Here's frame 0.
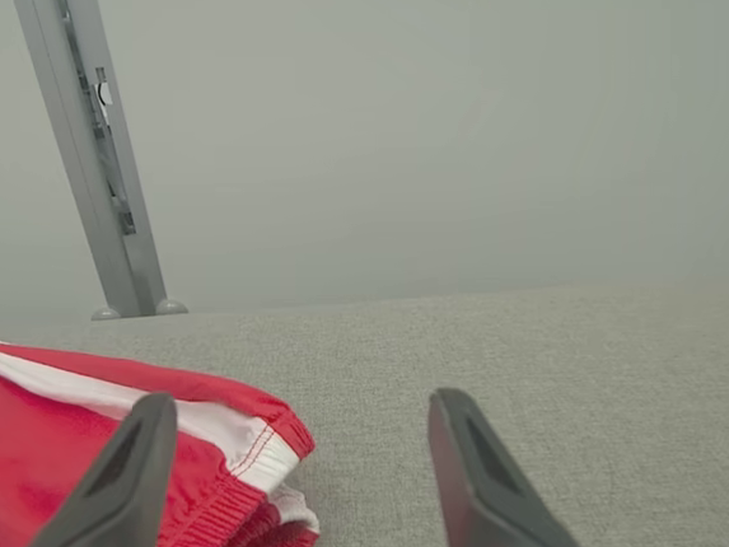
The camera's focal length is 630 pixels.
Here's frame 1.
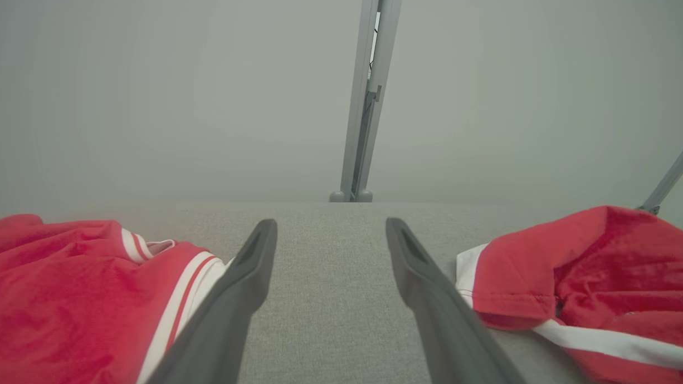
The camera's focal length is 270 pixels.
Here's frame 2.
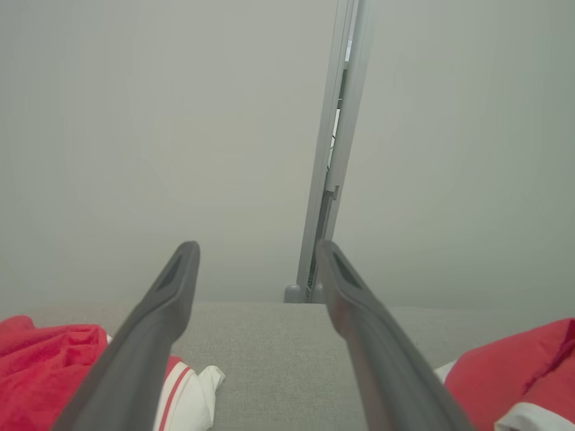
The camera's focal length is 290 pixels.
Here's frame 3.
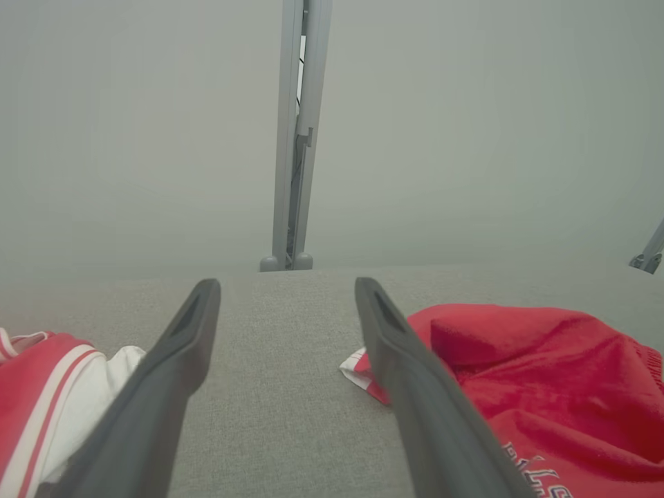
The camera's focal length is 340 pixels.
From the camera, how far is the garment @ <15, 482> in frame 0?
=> Roughly 21.9 cm.
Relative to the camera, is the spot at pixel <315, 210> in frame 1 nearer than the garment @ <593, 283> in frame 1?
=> no
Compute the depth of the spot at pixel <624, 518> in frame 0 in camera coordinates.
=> I'd estimate 25.0 cm.
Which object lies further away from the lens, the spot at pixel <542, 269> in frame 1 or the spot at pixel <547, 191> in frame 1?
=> The spot at pixel <547, 191> in frame 1 is deeper.
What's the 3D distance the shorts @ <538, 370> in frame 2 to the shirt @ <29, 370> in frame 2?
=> Estimated: 44.2 cm.
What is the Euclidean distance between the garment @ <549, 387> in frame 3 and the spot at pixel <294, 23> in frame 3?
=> That's roughly 58.7 cm.
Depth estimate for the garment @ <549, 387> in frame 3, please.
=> The camera is 26.1 cm from the garment @ <549, 387> in frame 3.
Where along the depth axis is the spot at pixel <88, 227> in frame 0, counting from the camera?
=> It's about 69.4 cm away.
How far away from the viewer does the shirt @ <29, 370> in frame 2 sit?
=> I'd say 21.3 cm.
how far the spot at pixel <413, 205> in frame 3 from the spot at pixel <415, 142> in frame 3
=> roughly 13.5 cm
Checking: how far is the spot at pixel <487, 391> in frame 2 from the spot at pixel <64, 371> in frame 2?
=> The distance is about 36.0 cm.
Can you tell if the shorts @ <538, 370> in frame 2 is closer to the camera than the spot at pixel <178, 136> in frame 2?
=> yes
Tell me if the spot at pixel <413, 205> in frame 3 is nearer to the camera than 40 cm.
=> no
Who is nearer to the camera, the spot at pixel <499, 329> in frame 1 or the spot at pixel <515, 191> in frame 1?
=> The spot at pixel <499, 329> in frame 1 is closest.
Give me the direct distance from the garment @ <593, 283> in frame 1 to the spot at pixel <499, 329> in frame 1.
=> About 11.0 cm.
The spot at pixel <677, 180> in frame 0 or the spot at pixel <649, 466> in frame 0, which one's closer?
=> The spot at pixel <649, 466> in frame 0 is nearer the lens.
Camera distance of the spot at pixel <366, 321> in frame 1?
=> 22.9 cm.
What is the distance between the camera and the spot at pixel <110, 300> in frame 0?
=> That's 73.4 cm.
